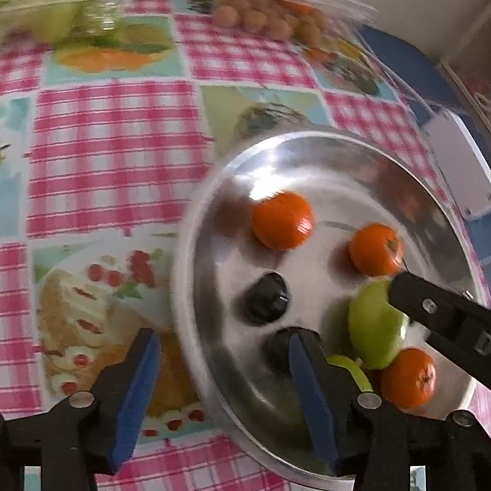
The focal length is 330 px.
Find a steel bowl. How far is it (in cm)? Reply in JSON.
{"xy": [352, 186], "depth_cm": 24.1}
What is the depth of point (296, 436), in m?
0.161
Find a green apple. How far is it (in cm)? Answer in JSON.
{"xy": [377, 325], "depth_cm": 17.3}
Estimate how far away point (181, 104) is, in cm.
23.4
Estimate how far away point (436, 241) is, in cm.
23.2
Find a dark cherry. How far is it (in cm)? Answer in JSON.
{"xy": [268, 298], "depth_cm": 17.6}
